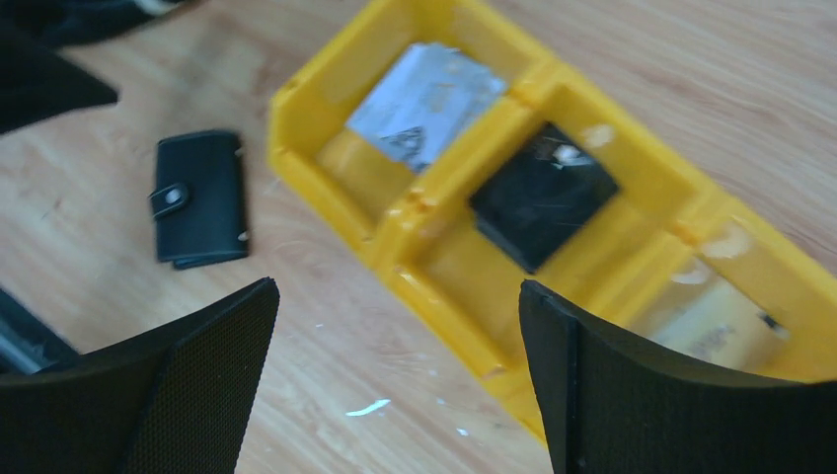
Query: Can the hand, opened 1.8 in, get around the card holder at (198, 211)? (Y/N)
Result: N.
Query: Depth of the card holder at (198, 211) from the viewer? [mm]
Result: 341 mm.
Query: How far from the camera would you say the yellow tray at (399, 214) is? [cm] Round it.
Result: 25 cm.
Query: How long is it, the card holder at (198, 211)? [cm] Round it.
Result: 11 cm.
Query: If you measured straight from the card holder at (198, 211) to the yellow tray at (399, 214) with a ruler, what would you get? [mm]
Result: 186 mm.
